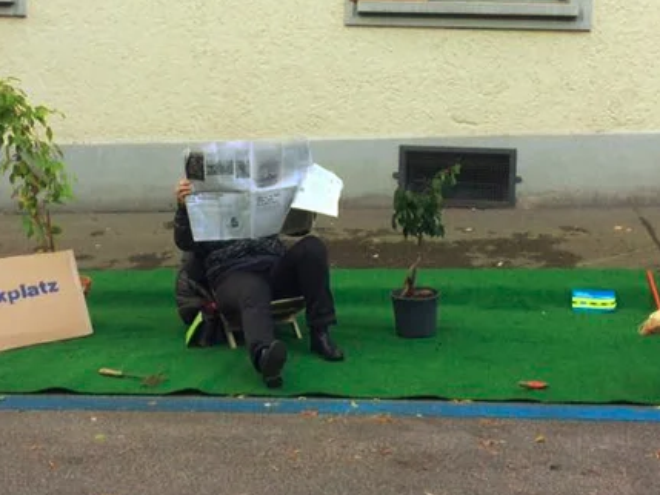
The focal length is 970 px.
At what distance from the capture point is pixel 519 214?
26.0 feet

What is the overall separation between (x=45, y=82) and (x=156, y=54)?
1.02 m

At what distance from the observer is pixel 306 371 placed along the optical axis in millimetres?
5049

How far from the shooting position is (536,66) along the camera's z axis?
7.92m

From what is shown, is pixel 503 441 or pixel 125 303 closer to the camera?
pixel 503 441

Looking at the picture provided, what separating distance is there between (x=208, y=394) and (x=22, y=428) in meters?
0.87

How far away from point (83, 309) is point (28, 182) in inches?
33.2

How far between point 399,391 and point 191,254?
138 centimetres

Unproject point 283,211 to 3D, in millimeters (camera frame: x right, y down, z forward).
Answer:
(-241, -192, 5052)

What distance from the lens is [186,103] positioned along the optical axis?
827 cm

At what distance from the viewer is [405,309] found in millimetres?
5430

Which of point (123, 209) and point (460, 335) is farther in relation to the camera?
point (123, 209)

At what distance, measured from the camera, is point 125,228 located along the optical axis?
7900 mm

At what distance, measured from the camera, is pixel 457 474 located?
3.89 meters

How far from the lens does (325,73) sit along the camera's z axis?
810 cm

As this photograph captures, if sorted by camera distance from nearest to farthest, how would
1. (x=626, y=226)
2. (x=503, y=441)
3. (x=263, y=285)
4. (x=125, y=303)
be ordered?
(x=503, y=441) < (x=263, y=285) < (x=125, y=303) < (x=626, y=226)

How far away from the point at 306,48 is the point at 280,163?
3.34 meters

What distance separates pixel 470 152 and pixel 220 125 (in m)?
2.15

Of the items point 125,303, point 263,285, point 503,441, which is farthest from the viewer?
point 125,303

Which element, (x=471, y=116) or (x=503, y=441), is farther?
(x=471, y=116)

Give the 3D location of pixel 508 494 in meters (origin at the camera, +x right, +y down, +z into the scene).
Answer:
(0.67, 0.92, 3.72)

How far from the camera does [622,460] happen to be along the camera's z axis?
3.98 metres

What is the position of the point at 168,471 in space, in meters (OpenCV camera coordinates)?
(-0.65, 0.89, 3.98)
